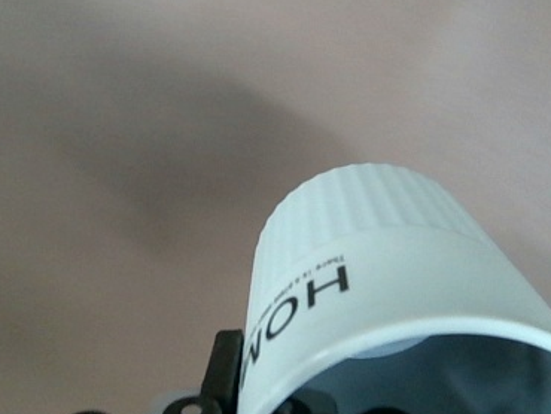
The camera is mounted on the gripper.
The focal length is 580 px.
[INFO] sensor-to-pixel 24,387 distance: 0.42 m
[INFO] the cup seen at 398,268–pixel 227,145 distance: 0.24 m
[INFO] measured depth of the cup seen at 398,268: 0.13 m
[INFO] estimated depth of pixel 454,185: 0.34 m
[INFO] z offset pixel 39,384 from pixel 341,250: 0.28 m
